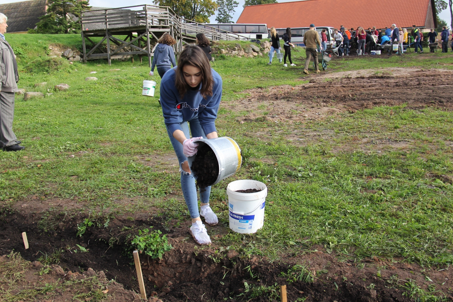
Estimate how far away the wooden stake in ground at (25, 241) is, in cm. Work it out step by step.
Opposite edges: (23, 231), (27, 248)
Real span ≈ 16.5 cm
Span in the image = √((27 − 23)² + (248 − 231)²) = 17 px
Focal length ≈ 330 px
Depth = focal length × real span ÷ span in the image = 330 × 16.5 ÷ 17 = 320.3 cm
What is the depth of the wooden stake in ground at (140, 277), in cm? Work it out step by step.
Opposite edges: (135, 250), (144, 299)
Real span ≈ 38.2 cm
Span in the image = √((144 − 135)² + (299 − 250)²) = 50 px
Depth = focal length × real span ÷ span in the image = 330 × 38.2 ÷ 50 = 252.1 cm
